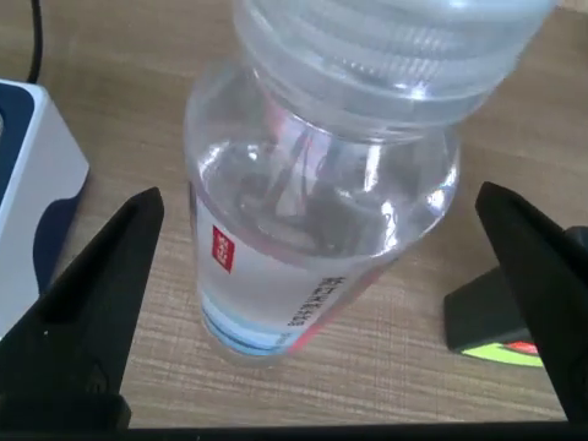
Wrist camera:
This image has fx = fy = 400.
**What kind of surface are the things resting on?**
A brown wood-grain surface

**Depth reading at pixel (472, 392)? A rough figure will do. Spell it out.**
nine inches

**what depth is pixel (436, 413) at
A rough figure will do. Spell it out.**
eight inches

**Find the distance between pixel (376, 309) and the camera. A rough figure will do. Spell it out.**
nine inches

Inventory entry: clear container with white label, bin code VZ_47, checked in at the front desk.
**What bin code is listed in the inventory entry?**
VZ_47

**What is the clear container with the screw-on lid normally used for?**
Holding liquid

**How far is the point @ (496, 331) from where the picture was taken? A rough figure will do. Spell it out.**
eight inches

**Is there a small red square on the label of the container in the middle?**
Yes, there is a small red square on its label.

